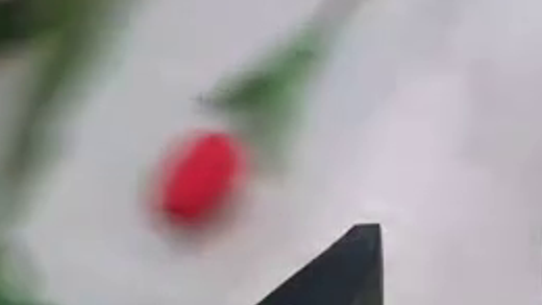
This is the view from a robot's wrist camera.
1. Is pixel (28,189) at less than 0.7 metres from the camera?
yes
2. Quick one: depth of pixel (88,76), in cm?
Pixel (88,76) sits about 37.6 centimetres away.
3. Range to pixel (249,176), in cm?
Depth: 34.6 centimetres.
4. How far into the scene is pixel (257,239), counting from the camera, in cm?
I'd say 32.6 centimetres.
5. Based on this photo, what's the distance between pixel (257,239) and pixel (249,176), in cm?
Best guess: 3.5 centimetres.
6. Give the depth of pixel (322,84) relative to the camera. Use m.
Estimated at 0.386 metres.
